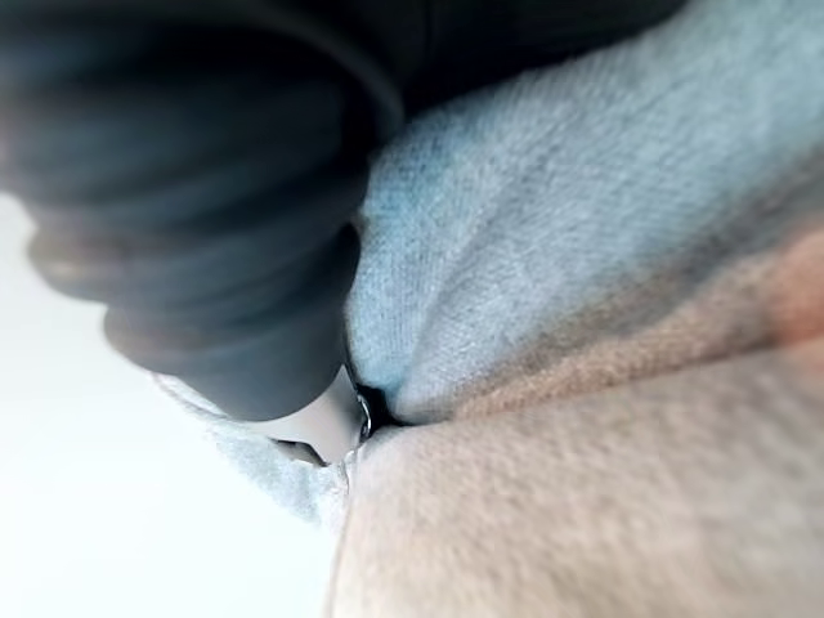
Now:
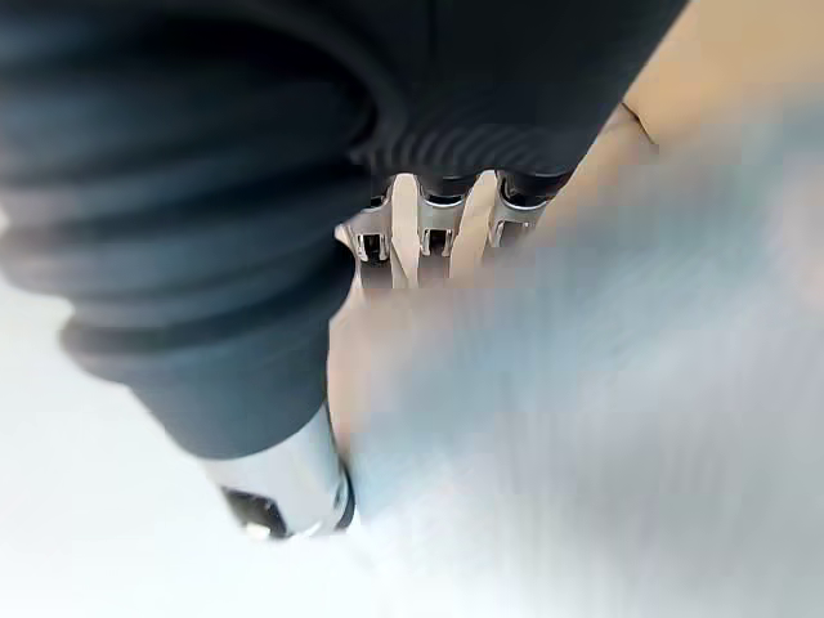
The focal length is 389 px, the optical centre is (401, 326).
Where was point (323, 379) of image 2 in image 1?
on the gripper
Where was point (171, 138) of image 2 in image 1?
on the gripper
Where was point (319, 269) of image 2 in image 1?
on the gripper
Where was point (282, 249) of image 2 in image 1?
on the gripper
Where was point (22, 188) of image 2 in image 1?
on the gripper
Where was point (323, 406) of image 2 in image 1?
on the gripper
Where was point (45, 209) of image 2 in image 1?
on the gripper
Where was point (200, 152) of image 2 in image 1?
on the gripper
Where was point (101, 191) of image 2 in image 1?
on the gripper
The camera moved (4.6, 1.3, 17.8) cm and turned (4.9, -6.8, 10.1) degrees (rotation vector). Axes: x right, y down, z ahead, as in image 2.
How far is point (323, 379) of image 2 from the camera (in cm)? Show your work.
Same point in image 1: it moves with the camera, so can't triangulate
Estimated depth ≈ 9.6 cm
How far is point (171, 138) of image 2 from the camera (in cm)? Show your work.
Same point in image 1: it moves with the camera, so can't triangulate
Estimated depth ≈ 4.4 cm
